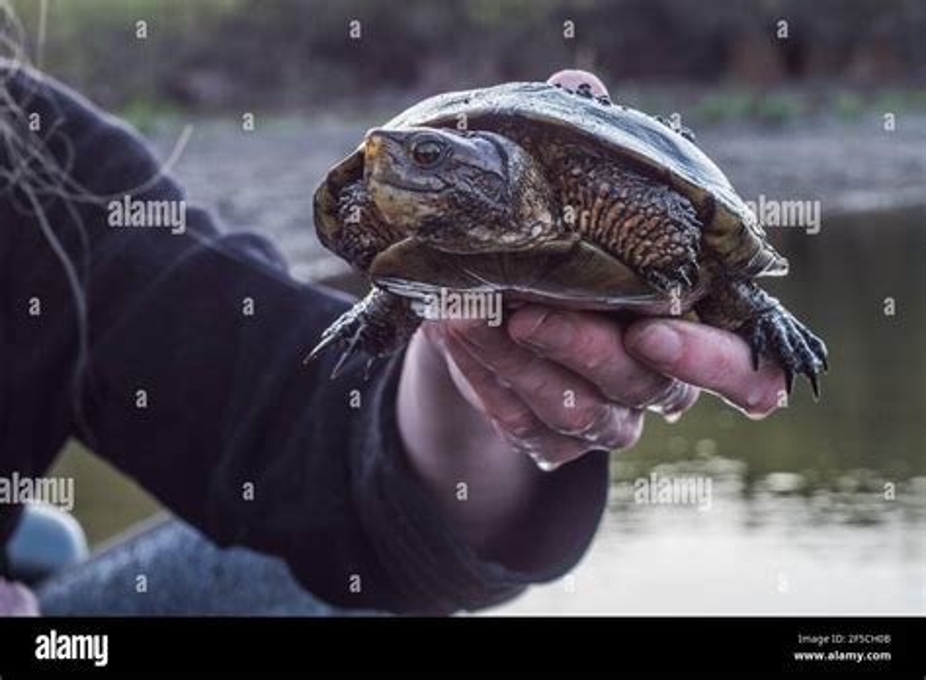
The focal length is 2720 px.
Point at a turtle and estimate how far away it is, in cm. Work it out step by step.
Location: (547, 219)
Edge pixels: (321, 188), (786, 262)
Size in the image = √((786 - 321)² + (262 - 188)²) = 471 px
Physical size ≈ 14.0 cm
Distance from the camera = focal length × physical size / size in the image = 2720 × 14.0 / 471 = 80.8 cm
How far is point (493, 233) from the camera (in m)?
0.790
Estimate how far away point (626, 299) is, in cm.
81.4
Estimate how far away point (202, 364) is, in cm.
112.4
